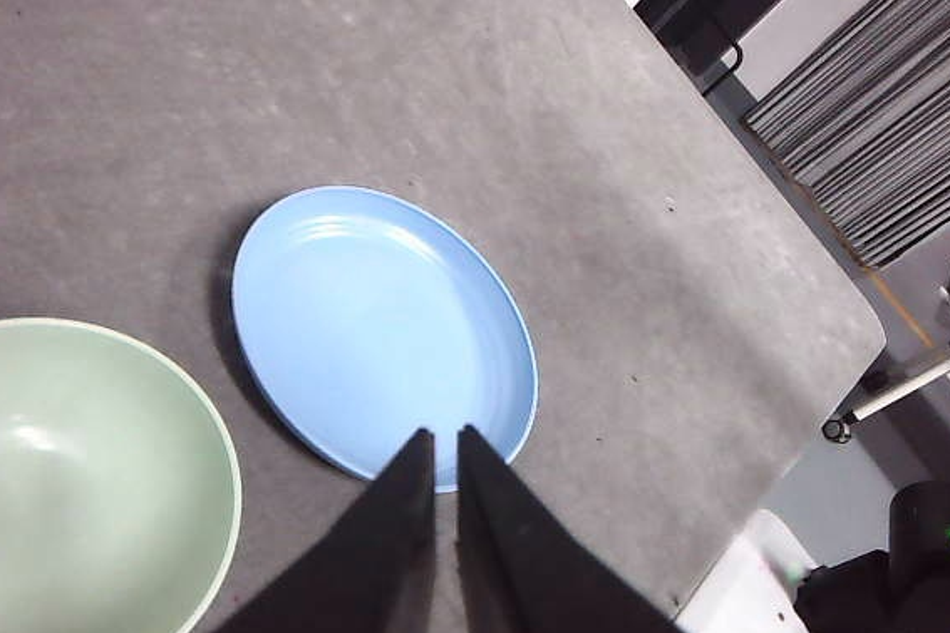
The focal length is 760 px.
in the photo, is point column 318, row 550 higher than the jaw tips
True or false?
False.
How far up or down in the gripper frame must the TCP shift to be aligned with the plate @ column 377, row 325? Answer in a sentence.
In gripper coordinates, the vertical correction needed to align with the plate @ column 377, row 325 is 12.2 cm down.
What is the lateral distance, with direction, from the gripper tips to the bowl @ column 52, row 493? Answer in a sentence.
The side offset from the fingertips to the bowl @ column 52, row 493 works out to 16.1 cm to the left.
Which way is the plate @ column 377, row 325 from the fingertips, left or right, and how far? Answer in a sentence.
With respect to the gripper tips, the lateral displacement of the plate @ column 377, row 325 is 4.3 cm to the left.
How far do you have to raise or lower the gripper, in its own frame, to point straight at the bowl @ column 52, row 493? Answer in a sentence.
For the arm to point straight at the bowl @ column 52, row 493, its up/down shift in the tool frame is 12.3 cm down.
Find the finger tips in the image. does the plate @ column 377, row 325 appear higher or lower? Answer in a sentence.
The plate @ column 377, row 325 is higher in the image.
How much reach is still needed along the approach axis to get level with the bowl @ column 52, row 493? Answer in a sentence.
The along-axis distance from the fingertips to the bowl @ column 52, row 493 works out to 15.3 cm.
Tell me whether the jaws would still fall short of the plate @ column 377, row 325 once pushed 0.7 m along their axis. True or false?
false
